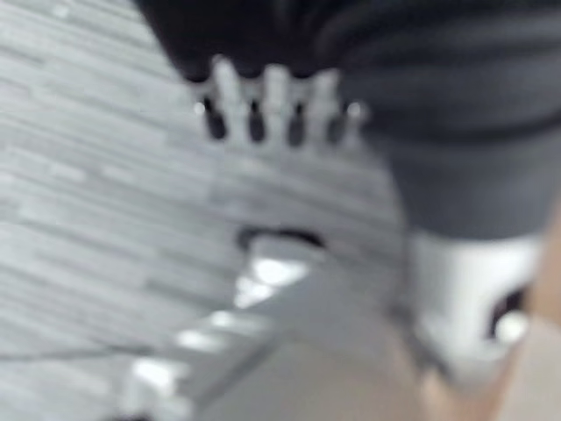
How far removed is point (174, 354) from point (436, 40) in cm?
14.9

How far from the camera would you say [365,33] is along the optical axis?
0.271ft

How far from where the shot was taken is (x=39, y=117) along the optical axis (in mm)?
560

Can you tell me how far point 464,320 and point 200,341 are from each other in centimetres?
15.1

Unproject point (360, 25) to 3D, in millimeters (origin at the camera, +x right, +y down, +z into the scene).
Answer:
(22, -59, 81)

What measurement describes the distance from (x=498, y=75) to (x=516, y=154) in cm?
3.2

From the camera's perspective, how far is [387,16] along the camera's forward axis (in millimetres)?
74

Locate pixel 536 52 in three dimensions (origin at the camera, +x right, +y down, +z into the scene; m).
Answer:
(0.065, -0.046, 0.071)

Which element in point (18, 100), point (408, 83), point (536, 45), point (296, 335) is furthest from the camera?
point (18, 100)

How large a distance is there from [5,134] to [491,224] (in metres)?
0.817

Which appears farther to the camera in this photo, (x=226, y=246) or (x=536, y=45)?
(x=226, y=246)

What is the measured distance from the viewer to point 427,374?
227 mm

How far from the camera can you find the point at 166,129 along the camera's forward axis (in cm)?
57.2

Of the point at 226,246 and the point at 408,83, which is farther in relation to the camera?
the point at 226,246

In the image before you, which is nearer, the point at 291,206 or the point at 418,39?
the point at 418,39

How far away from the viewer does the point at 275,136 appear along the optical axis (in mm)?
578

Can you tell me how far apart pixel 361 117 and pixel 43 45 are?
77.0 cm

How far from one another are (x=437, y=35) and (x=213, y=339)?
0.469 ft

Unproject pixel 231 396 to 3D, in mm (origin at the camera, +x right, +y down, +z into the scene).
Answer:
(-21, 66, 108)

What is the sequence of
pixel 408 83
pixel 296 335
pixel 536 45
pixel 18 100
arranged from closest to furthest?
pixel 536 45 < pixel 408 83 < pixel 296 335 < pixel 18 100

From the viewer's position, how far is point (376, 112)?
0.346ft

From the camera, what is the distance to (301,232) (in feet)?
1.897

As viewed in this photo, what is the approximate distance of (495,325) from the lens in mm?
164
